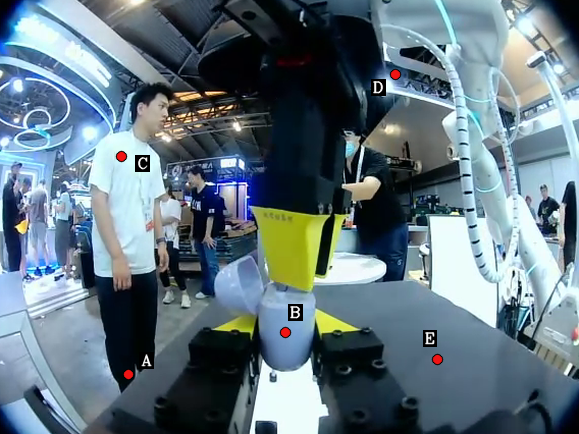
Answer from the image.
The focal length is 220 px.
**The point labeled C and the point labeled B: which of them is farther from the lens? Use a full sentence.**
Depth comparison of the point labeled C and the point labeled B: the farther is the point labeled C.

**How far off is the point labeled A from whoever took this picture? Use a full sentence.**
The camera's distance to the point labeled A comes out to 20.6 in.

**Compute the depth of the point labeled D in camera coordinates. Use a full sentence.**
The point labeled D sits 109.9 in from the camera.

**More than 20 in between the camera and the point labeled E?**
nope

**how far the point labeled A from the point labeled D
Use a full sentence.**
The direct distance between the point labeled A and the point labeled D works out to 181.9 in.

